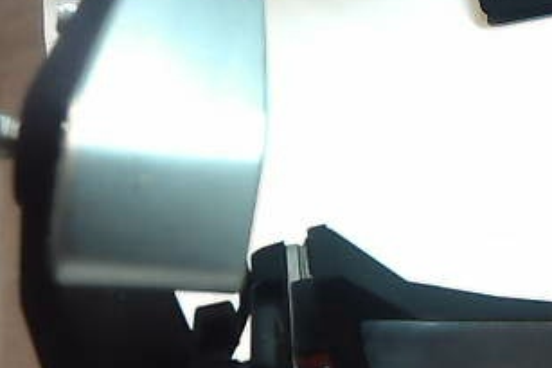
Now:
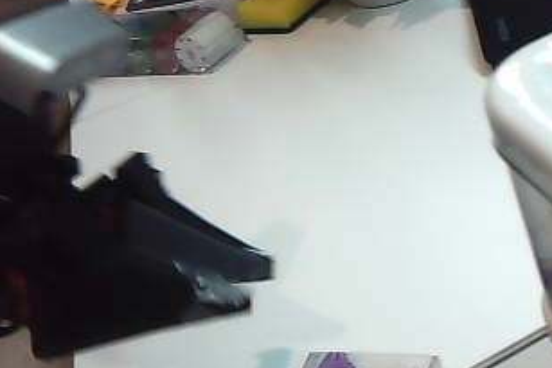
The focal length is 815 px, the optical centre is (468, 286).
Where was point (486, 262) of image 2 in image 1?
[481, 202]
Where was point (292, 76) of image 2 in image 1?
[281, 11]
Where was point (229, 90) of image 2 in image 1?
hidden
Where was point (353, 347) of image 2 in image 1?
hidden
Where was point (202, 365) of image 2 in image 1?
hidden
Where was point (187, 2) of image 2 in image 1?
out of view
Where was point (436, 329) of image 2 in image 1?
[430, 261]
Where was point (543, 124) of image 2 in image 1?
out of view
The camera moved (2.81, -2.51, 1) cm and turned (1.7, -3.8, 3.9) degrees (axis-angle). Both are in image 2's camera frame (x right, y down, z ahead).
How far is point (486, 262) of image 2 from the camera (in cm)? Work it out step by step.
In image 1: (481, 202)
Lens distortion: small
With the camera's turn undone = (481, 202) rotated by (-1.7, 3.8, -3.9) degrees = (530, 224)
Disparity in x = 530 - 486 = 44 px
Pixels from centre = 530 - 468 = 62 px
Depth = (focal length * move right - pixels from centre * move ahead) / disparity = (815 * 2.81 - 62 * 1) / 44 = (2290.15 - 62) / 44 = 2228.15 / 44 = 50.6 cm
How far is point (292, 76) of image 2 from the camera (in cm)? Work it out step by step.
In image 1: (281, 11)
Lens distortion: small
With the camera's turn undone = (281, 11) rotated by (-1.7, 3.8, -3.9) degrees = (322, 52)
Disparity in x = 322 - 292 = 30 px
Pixels from centre = 322 - 468 = -146 px
Depth = (focal length * move right - pixels from centre * move ahead) / disparity = (815 * 2.81 - (-146) * 1) / 30 = (2290.15 - (-146)) / 30 = 2436.15 / 30 = 81.2 cm
